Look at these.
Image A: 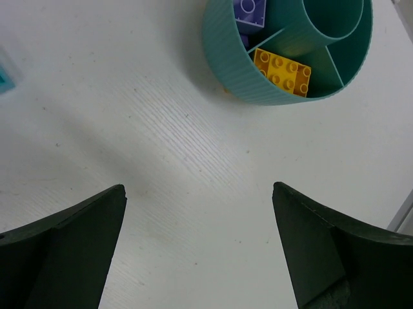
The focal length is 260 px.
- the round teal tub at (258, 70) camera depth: 19.8 centimeters
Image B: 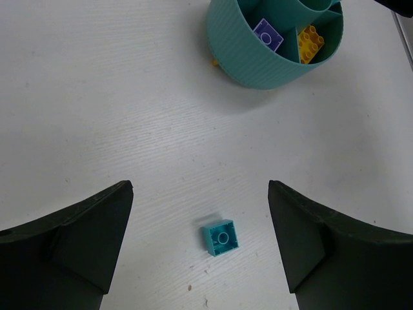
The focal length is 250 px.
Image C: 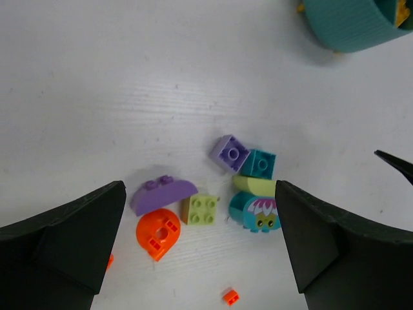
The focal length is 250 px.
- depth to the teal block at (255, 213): 28.4 centimeters
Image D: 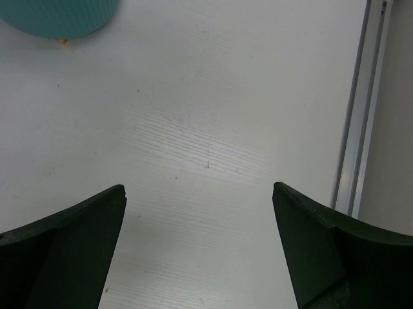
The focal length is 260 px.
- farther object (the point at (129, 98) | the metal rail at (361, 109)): the metal rail at (361, 109)
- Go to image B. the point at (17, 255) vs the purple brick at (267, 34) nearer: the point at (17, 255)
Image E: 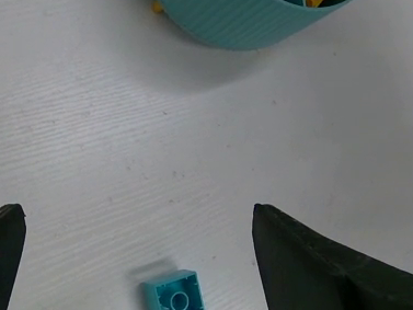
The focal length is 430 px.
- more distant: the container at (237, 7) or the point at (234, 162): the point at (234, 162)
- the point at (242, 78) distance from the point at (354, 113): 12.1 centimeters
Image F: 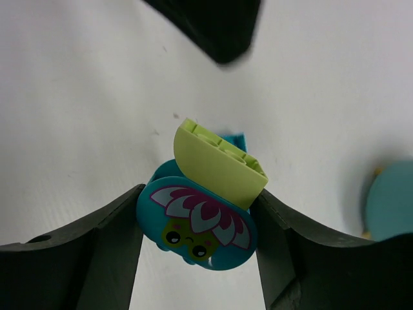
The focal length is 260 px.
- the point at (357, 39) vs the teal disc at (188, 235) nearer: the teal disc at (188, 235)
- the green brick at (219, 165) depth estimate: 11.4 centimeters
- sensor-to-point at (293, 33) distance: 31.6 centimeters
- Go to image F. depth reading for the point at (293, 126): 31.0 centimeters
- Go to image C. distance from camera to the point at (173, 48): 27.2 centimeters
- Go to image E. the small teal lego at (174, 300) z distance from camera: 28.4 centimeters
